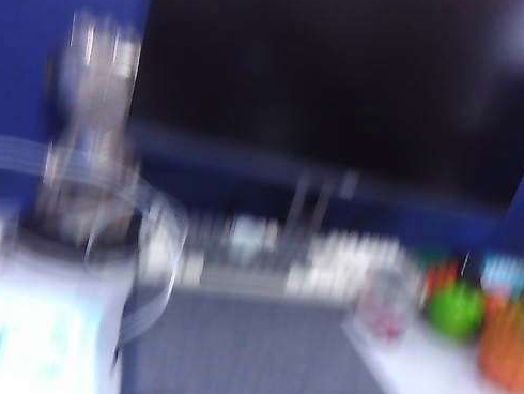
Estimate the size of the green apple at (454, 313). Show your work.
True size ~ 8.4 cm
Opposite edges: (444, 335), (468, 285)
Size in pixels = sqrt((468 - 444)**2 + (335 - 285)**2) = 55 px
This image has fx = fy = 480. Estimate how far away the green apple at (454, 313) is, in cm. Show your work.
Distance = focal length * true size / size in pixels = 480 * 8.4 / 55 = 73.3 cm
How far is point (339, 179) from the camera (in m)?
0.683
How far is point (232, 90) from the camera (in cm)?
59.3
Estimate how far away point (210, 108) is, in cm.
59.2
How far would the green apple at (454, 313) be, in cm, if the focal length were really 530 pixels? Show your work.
Distance = focal length * true size / size in pixels = 530 * 8.4 / 55 = 80.9 cm
